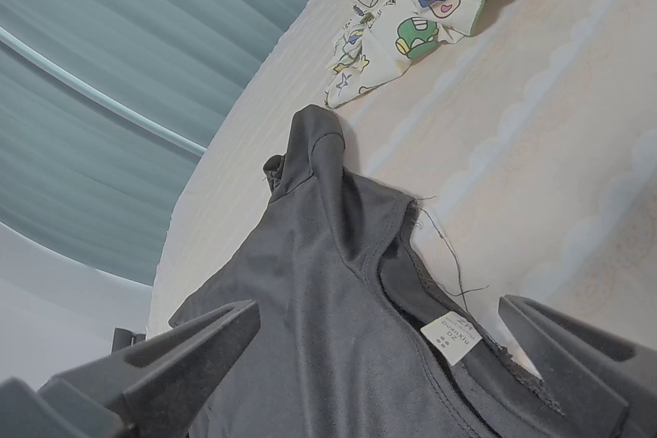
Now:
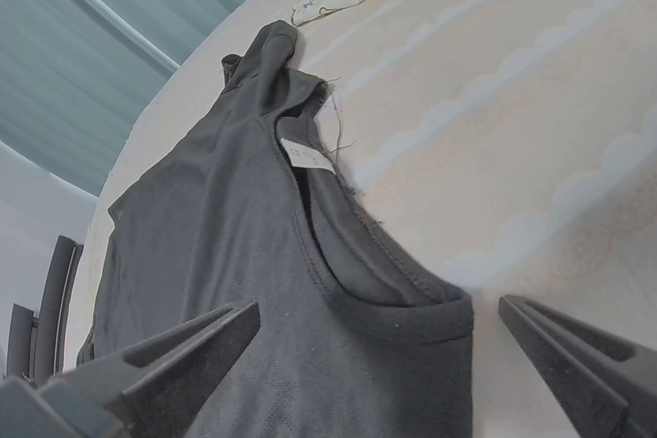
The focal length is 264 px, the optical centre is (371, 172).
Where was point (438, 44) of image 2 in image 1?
[542, 132]
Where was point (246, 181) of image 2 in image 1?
[347, 328]
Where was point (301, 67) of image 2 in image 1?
[364, 170]
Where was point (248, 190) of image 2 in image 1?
[353, 339]
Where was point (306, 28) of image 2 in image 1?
[346, 111]
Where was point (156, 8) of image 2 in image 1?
[170, 97]
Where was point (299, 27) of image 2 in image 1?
[338, 110]
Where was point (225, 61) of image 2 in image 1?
[267, 167]
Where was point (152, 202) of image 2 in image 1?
hidden
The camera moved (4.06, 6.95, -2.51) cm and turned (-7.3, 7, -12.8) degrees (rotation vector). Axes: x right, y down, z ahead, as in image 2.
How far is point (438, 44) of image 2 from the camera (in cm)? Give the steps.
In image 1: (542, 132)
Lens distortion: too large to triangulate
Depth by eye ≈ 17.0 cm
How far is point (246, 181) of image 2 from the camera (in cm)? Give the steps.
In image 1: (347, 328)
Lens distortion: too large to triangulate
Depth by eye ≈ 19.6 cm
